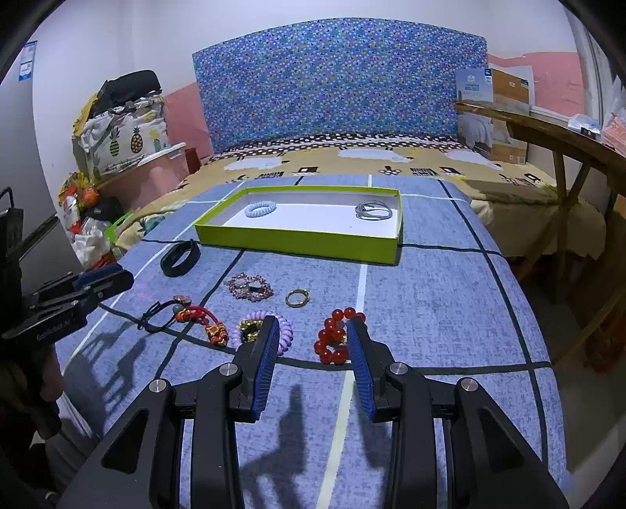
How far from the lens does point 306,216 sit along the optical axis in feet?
1.20

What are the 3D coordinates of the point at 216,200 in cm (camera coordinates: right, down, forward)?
(-21.1, -13.9, 49.5)

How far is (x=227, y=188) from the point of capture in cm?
55.1

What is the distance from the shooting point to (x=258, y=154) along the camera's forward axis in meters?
1.21

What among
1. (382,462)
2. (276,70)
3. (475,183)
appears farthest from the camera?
(276,70)

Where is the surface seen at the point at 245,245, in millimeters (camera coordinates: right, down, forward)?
(-86, -23, 305)

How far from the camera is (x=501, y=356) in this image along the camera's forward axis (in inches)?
5.49

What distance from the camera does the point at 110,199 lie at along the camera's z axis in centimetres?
89.6

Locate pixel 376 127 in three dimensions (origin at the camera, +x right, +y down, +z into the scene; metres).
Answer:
(0.402, -0.841, 1.291)

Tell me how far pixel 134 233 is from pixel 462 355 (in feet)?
3.24

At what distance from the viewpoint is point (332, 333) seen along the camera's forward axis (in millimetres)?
175

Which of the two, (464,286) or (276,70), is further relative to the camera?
(276,70)

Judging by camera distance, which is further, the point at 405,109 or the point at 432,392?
the point at 405,109

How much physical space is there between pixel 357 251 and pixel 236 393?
8.24 inches

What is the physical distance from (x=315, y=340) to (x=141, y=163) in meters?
1.20

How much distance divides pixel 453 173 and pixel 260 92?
1.24 meters

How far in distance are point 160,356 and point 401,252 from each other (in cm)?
27.8

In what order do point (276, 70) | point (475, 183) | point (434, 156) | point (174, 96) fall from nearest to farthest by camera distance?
1. point (475, 183)
2. point (434, 156)
3. point (276, 70)
4. point (174, 96)

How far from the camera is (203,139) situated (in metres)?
1.43

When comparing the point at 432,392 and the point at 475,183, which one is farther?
the point at 475,183

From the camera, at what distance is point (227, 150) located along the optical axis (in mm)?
1461

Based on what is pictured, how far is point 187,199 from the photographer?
72.8 centimetres

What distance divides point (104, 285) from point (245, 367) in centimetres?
16.4
